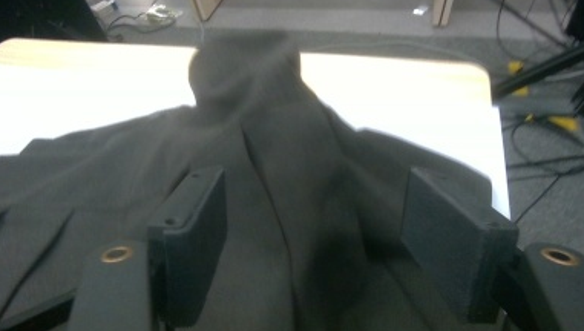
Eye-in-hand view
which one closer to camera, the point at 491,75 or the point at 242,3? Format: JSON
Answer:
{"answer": "point at 491,75"}
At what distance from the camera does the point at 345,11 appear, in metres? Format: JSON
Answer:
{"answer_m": 1.73}
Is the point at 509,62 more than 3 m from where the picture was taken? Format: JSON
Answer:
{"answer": false}
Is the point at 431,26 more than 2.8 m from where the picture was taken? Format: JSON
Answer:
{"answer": false}
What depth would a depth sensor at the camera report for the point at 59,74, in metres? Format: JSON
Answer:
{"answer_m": 0.48}
